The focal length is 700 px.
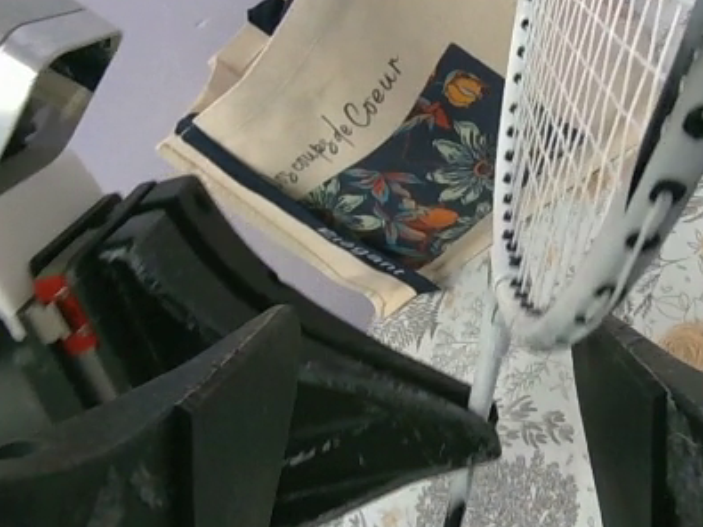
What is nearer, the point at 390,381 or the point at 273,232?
the point at 390,381

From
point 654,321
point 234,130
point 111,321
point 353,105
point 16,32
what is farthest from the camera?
point 234,130

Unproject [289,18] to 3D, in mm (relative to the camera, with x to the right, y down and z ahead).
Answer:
(-37, -146, 416)

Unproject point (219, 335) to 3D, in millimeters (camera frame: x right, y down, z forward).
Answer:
(-32, 18, 178)

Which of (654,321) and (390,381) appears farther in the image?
(654,321)

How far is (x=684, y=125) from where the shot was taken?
7.4 centimetres

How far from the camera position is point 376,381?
197 mm

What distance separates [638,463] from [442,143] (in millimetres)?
407

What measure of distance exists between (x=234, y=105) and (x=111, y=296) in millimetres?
327

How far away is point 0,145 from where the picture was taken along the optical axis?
15.7 centimetres

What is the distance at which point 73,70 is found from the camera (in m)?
0.173

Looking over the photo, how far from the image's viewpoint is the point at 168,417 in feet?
0.301

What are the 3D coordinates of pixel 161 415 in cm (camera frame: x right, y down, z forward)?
(-2.4, 1.9, 9.2)

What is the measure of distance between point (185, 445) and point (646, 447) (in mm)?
62

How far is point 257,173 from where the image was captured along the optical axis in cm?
54.7

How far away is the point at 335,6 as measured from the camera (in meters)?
0.418

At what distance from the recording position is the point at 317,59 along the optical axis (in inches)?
17.19

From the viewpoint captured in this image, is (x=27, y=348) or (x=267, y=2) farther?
(x=267, y=2)

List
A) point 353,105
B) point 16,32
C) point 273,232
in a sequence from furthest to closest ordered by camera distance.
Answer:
point 273,232 > point 353,105 > point 16,32

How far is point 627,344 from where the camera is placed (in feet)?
0.370

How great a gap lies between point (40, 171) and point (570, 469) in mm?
338

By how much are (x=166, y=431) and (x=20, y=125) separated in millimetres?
103

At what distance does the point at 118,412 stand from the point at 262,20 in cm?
62.9
